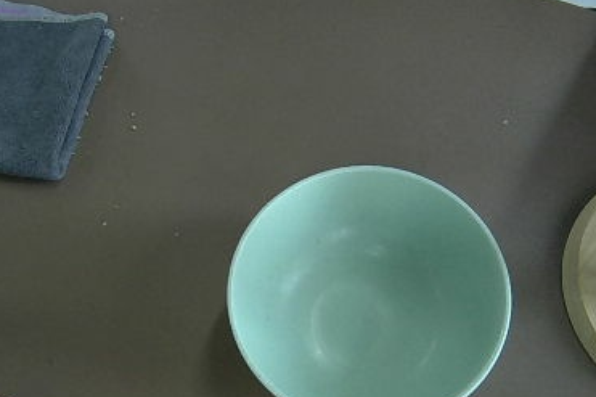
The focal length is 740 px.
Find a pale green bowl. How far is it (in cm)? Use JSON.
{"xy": [371, 302], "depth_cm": 40.4}
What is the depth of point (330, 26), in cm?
48.4
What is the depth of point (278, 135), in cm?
46.0
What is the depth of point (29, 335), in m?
0.436
